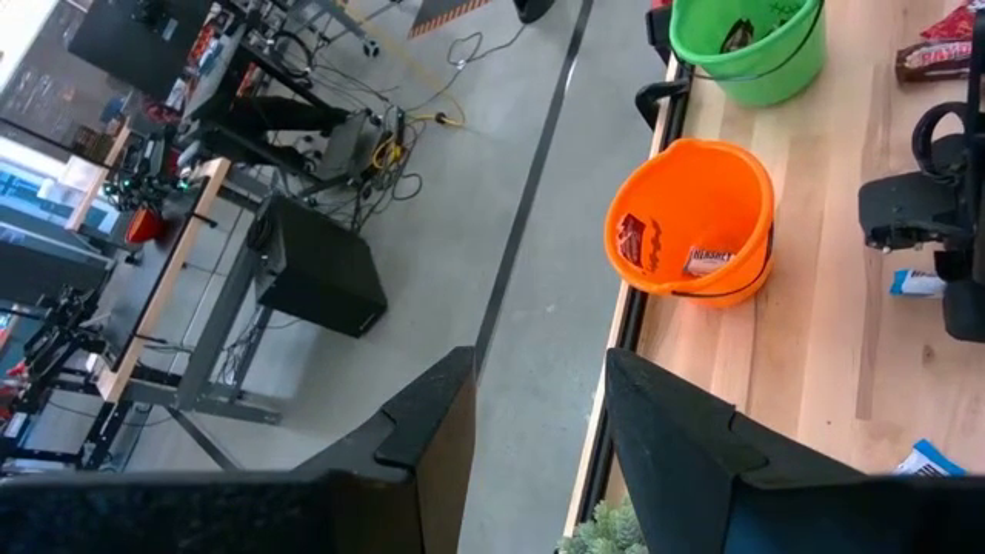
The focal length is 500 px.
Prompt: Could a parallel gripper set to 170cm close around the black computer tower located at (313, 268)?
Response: Yes

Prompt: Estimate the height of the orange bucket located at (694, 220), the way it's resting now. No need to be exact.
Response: ~13cm

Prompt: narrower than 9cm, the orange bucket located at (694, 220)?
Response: No

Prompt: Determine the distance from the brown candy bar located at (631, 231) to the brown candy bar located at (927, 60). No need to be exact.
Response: ~34cm

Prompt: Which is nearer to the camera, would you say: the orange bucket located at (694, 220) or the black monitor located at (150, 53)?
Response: The orange bucket

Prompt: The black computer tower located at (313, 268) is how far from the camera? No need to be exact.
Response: ~226cm

